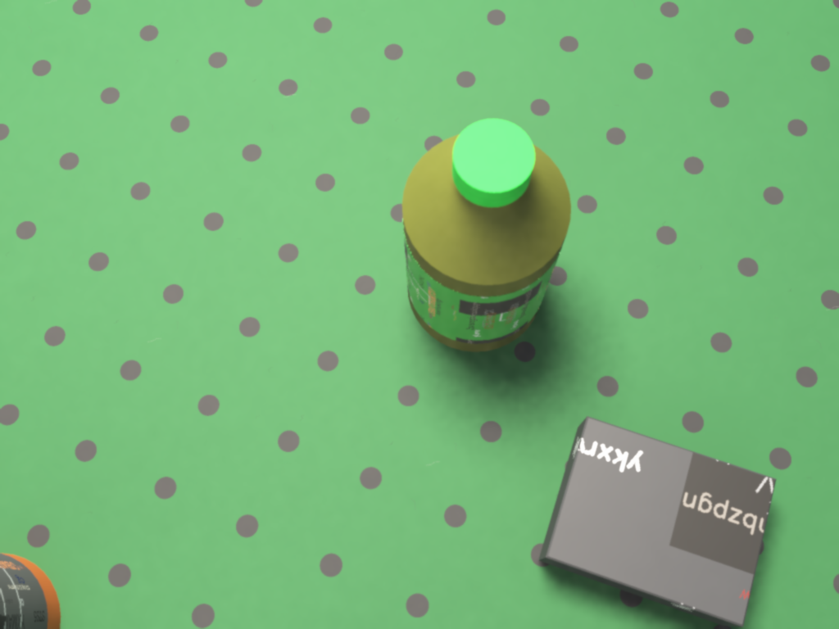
Depth to the bottle @ (482,235), please.
A: 7.7 centimetres B: 34.8 centimetres C: 16.3 centimetres D: 74.2 centimetres
B
I'm trying to tell which is farther from the camera, the box @ (659,522) or point (478,208).
A: the box @ (659,522) B: point (478,208)
A
camera to point (522,237) distance pls
A: 63.1 centimetres B: 35.1 centimetres C: 19.6 centimetres
B
Which one is farther, camera-wise: point (133,112) or point (656,461)?
A: point (133,112) B: point (656,461)
A
90 centimetres — is point (414,174) closer than that to the camera?
A: No B: Yes
B
